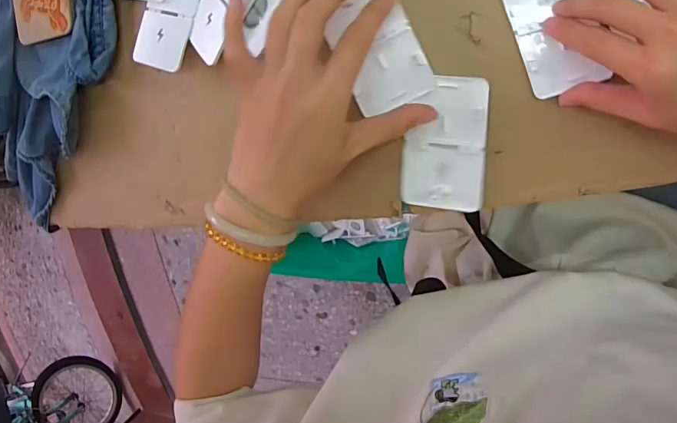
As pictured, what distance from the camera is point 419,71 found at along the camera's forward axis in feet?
0.932

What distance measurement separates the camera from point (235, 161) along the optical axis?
288 mm

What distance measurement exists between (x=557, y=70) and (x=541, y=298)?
0.164 meters

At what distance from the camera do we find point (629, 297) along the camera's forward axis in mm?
285

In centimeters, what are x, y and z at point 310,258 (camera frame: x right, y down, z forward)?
(-6.9, 11.3, 112.4)

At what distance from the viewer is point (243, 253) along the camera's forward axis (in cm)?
29.5

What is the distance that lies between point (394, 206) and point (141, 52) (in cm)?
22.9

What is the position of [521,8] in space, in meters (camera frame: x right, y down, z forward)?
(0.108, -0.122, 0.249)

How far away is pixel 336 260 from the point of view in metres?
1.120

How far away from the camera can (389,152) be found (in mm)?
310

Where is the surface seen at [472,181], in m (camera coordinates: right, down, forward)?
(0.085, -0.018, 0.293)

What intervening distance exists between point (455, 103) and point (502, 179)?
0.059 meters

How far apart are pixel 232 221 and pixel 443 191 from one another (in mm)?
138

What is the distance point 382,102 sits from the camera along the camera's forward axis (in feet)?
0.980

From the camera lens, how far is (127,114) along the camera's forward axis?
383 mm

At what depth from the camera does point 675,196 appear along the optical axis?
0.379 metres
